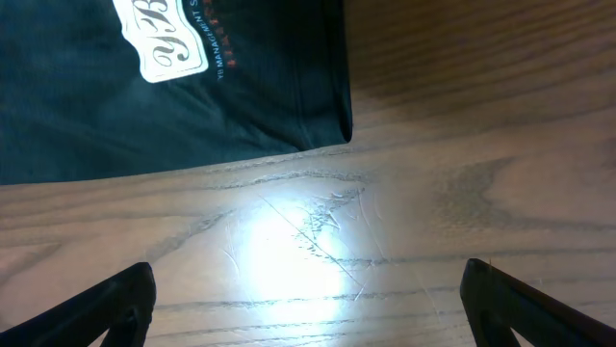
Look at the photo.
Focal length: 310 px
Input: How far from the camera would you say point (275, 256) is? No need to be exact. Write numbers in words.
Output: nineteen centimetres
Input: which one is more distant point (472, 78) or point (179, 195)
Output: point (179, 195)
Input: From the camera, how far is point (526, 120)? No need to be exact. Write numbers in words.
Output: sixteen centimetres
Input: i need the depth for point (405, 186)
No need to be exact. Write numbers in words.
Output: seventeen centimetres
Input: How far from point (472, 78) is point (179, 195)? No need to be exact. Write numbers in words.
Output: seventeen centimetres
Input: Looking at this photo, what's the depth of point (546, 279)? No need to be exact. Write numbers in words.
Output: eighteen centimetres
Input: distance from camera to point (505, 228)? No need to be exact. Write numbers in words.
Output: seventeen centimetres
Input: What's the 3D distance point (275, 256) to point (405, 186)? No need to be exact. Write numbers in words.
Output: nine centimetres
